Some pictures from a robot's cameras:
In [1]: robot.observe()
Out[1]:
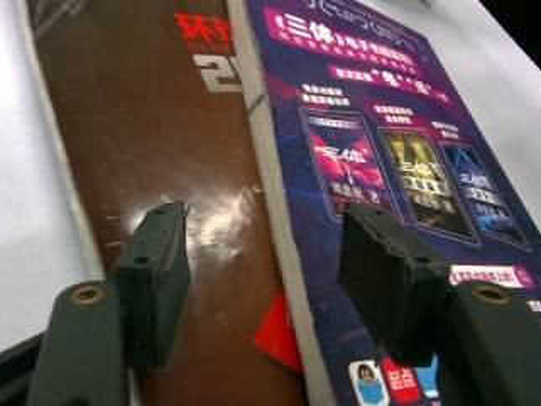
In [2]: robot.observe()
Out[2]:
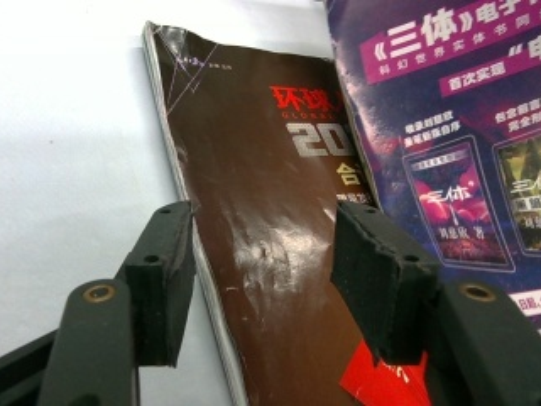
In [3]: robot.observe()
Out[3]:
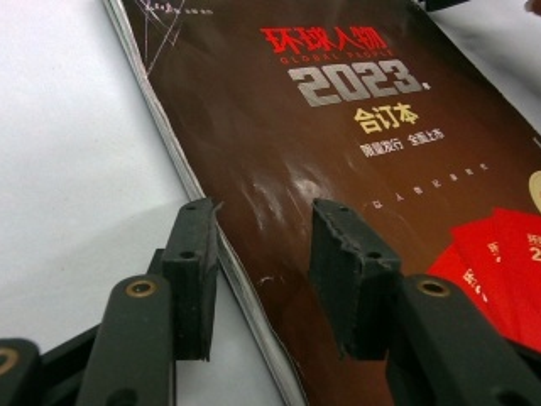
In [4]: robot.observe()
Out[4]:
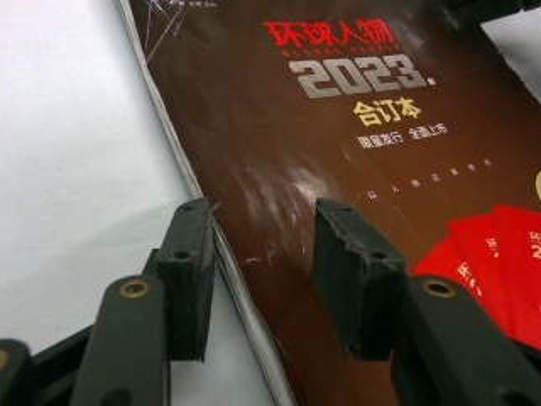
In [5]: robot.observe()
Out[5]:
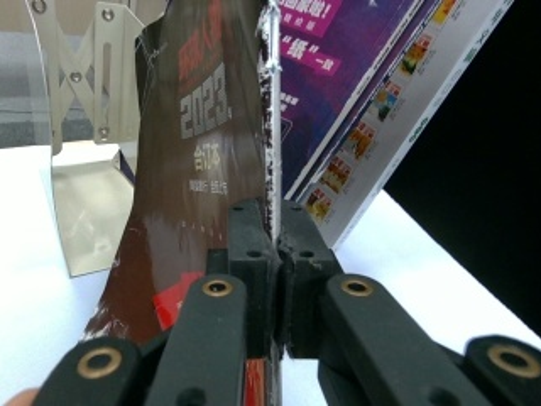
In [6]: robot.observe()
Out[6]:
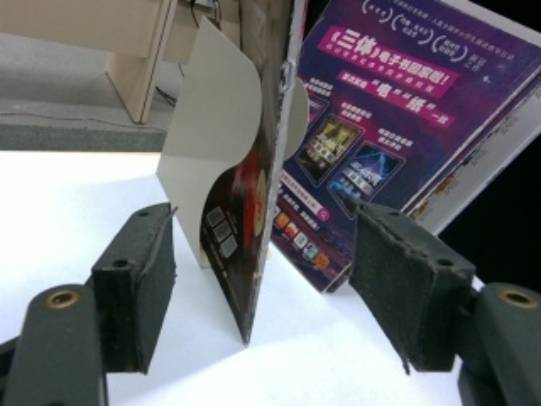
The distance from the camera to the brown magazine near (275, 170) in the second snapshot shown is 177mm.
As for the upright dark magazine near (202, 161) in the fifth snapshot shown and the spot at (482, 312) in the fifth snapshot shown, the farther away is the spot at (482, 312) in the fifth snapshot shown.
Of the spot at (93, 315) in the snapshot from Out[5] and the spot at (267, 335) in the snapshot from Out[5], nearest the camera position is the spot at (267, 335) in the snapshot from Out[5].
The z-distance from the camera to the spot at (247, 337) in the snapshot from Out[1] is 115mm.
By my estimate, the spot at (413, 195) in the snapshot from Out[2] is 184mm from the camera.
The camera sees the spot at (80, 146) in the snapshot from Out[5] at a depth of 375mm.
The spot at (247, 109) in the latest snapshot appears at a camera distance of 258mm.
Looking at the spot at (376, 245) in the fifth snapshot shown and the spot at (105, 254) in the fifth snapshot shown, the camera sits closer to the spot at (105, 254) in the fifth snapshot shown.
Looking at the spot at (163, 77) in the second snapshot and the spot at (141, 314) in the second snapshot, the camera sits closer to the spot at (141, 314) in the second snapshot.
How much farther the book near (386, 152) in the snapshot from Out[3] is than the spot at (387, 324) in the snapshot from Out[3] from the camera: 91mm.
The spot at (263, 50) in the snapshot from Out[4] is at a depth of 168mm.
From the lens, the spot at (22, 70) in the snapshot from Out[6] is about 1673mm away.
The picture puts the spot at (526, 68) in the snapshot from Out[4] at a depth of 271mm.
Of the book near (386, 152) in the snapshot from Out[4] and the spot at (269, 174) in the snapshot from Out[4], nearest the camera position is the spot at (269, 174) in the snapshot from Out[4].
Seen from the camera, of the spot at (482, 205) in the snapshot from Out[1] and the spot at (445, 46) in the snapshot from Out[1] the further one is the spot at (445, 46) in the snapshot from Out[1].
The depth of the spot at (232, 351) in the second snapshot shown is 121mm.
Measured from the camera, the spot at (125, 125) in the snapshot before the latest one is 350mm away.
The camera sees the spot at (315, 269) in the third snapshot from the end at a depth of 101mm.
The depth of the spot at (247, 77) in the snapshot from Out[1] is 170mm.
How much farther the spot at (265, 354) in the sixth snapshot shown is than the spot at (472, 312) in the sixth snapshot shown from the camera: 214mm.
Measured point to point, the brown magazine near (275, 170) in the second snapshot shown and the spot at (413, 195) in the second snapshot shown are 68mm apart.
